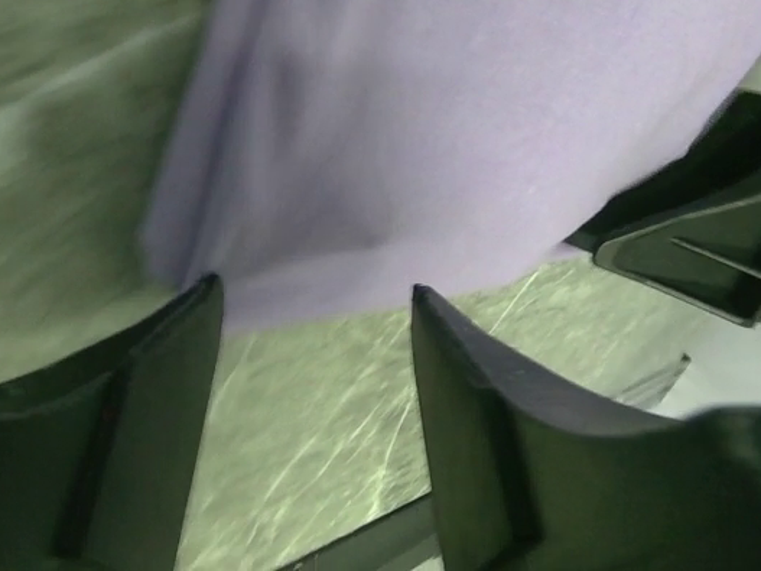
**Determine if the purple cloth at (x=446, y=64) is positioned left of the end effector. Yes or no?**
no

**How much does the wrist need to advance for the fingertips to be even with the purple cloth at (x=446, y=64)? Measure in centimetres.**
approximately 4.8 centimetres

